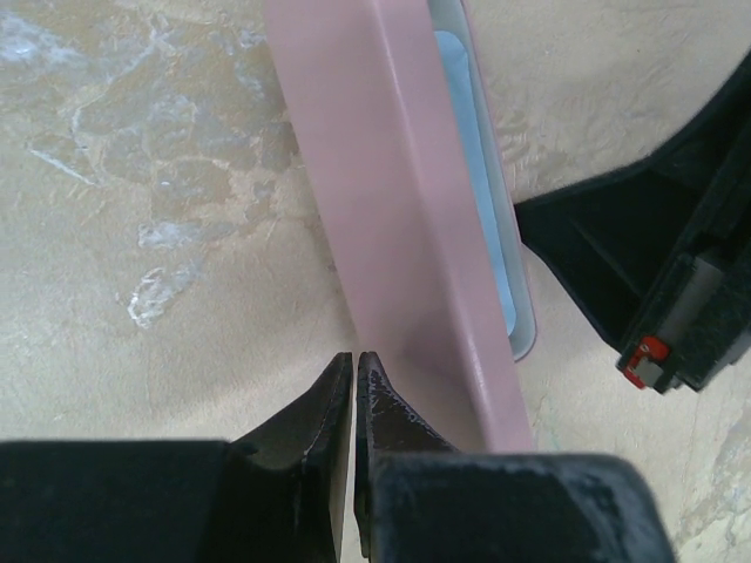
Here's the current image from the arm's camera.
Operator: need to line the fingers up with the light blue cloth @ (454, 55), which way, left or right?
Robot: Right!
Operator: Is 7.8 inches more than the distance from the fingertips to the pink rounded oblong case @ (358, 61)? Yes or no?
Robot: yes
Operator: Would a 2 inches advance of the TCP along its approach vector fall short of the light blue cloth @ (454, 55)? Yes or no?
Robot: yes
